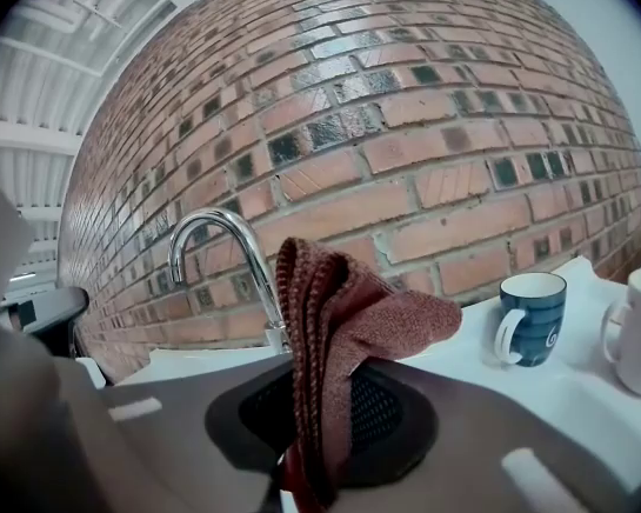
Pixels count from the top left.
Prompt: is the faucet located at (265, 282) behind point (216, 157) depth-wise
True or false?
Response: False

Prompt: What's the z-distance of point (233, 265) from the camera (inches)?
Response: 11.1 inches

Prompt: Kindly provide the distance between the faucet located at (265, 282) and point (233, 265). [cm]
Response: 12.6 centimetres

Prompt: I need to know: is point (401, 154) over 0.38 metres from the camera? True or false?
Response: False

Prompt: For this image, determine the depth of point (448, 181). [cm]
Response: 19.6 centimetres

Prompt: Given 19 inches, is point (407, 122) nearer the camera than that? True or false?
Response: True

